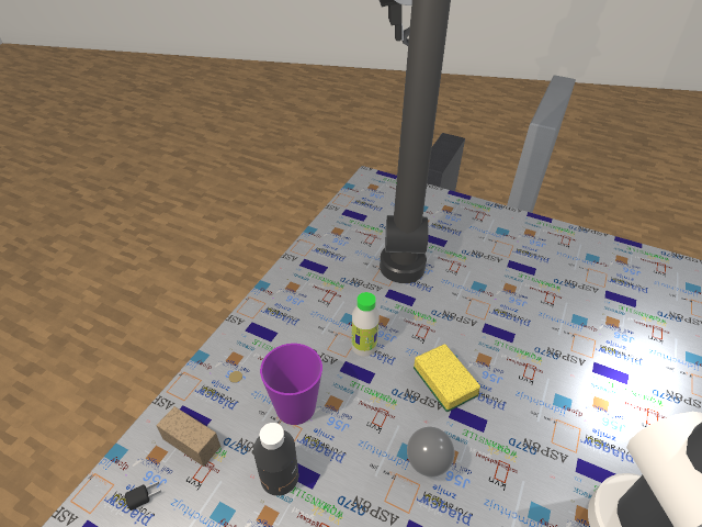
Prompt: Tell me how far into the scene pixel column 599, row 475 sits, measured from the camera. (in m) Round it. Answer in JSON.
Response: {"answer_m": 0.72}

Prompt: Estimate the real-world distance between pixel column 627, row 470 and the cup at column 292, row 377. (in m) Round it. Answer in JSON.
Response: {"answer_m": 0.51}

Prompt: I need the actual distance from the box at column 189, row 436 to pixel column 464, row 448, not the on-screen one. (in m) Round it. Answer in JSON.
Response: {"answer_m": 0.40}

